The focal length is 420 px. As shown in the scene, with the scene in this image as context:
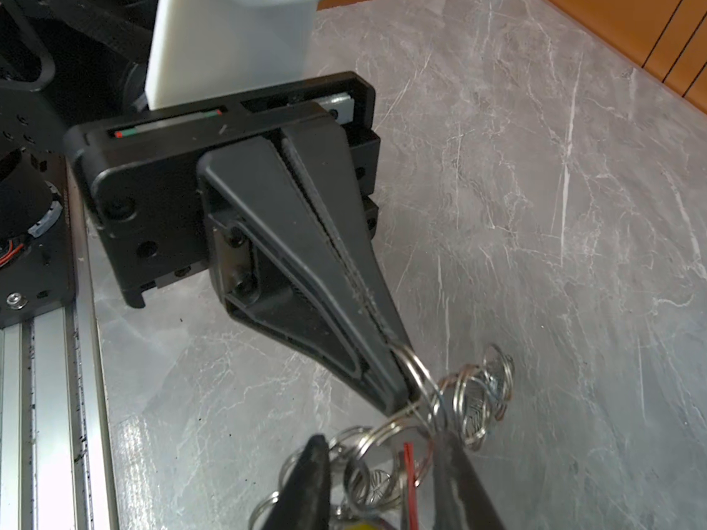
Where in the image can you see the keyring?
[419, 376]

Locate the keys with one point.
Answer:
[408, 492]

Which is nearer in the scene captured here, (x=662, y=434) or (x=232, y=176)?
(x=232, y=176)

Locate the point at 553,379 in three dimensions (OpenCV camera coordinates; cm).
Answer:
(15.7, 8.2, 32.9)

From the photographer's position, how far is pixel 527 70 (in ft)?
1.771

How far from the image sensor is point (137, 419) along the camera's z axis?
1.043 feet

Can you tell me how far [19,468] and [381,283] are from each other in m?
0.317

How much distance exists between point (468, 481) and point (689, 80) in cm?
69.2

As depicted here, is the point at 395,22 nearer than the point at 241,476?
No

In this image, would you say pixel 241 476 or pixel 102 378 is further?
pixel 102 378

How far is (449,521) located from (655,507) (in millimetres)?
303

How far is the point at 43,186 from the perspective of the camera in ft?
1.246

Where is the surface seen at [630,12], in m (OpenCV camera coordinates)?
(0.414, -0.353, 0.563)

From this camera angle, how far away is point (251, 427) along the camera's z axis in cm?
31.5

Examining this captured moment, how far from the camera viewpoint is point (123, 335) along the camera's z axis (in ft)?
1.141

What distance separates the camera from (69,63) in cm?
18.8

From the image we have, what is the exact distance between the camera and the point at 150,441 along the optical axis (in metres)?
0.311

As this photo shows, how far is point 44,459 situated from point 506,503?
1.002ft

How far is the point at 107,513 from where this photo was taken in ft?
0.960
